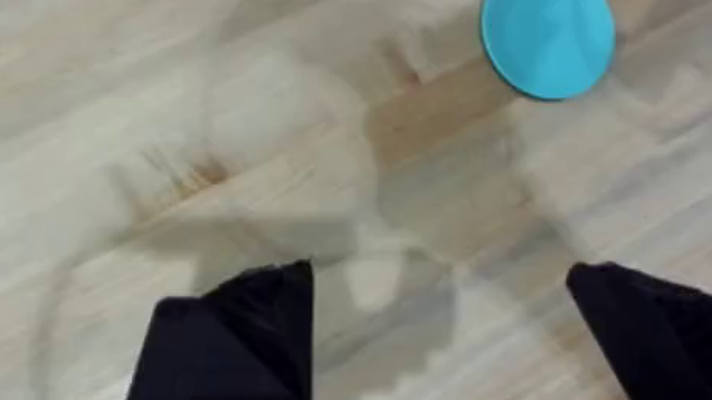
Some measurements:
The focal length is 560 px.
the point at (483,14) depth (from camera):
462 millimetres
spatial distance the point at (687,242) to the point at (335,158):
303 millimetres
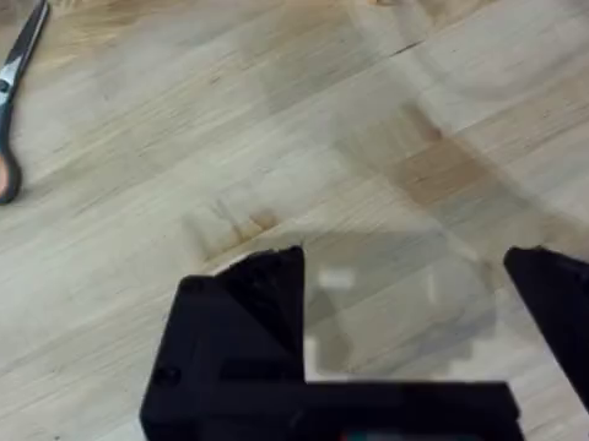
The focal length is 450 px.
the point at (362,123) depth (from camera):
401 millimetres
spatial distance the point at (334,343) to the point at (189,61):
287 millimetres
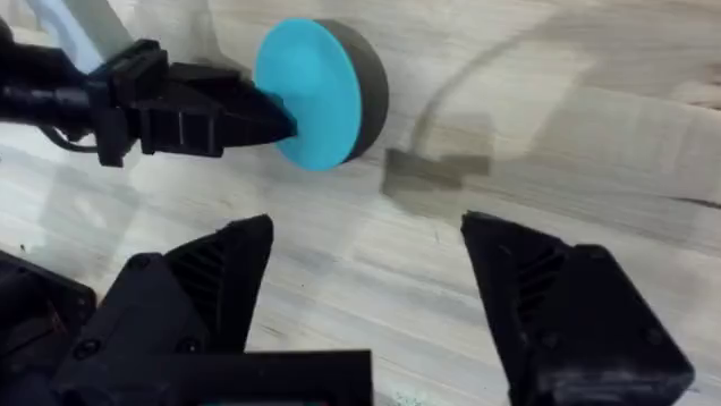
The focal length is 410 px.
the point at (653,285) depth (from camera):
293 millimetres
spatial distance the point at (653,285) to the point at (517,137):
143 millimetres
